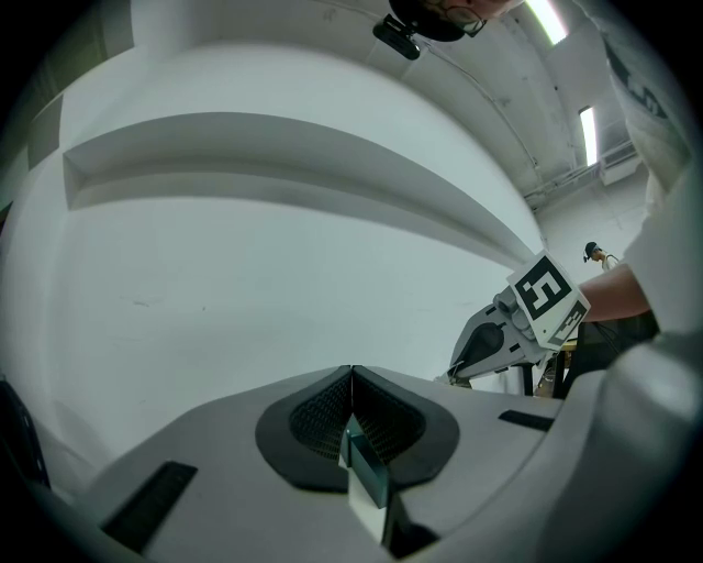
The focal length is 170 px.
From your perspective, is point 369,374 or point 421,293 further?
point 421,293

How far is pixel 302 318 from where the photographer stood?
0.370m

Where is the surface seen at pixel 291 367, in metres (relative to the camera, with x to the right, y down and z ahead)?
(-0.131, 0.191, 0.336)

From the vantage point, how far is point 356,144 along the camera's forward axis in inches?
15.16

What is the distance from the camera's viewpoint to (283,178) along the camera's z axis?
16.83 inches

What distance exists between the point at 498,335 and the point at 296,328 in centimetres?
37.4

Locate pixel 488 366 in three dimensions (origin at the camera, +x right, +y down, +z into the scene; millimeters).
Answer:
(173, 105, 159)

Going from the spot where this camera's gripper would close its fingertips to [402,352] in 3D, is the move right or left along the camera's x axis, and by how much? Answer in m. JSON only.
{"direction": "right", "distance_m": 0.145}

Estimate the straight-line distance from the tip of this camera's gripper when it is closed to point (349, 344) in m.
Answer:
0.307

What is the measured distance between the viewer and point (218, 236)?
0.329 m

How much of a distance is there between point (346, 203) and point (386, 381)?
0.510 metres

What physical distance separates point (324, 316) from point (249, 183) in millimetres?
425

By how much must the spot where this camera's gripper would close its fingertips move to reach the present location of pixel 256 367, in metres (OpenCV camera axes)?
(-0.211, 0.131, 0.197)

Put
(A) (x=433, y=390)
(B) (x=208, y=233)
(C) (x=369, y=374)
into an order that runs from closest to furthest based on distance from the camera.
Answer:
(A) (x=433, y=390) < (C) (x=369, y=374) < (B) (x=208, y=233)

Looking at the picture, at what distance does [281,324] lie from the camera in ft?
1.147

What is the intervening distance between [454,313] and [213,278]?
77.8 centimetres

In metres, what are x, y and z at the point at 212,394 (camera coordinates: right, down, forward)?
(-0.297, 0.241, 0.254)

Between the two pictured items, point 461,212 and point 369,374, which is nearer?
point 369,374

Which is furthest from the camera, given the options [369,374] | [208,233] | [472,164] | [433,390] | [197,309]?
[472,164]

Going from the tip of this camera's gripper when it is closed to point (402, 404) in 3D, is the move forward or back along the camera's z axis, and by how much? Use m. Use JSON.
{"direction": "back", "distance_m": 0.046}

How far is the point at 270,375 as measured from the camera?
31.5cm

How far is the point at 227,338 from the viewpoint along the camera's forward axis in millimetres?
298

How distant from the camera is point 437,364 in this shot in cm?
50.0

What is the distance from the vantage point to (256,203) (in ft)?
1.253

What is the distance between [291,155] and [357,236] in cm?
32.0

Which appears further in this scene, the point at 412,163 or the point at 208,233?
the point at 412,163

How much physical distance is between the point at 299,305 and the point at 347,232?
0.247 metres
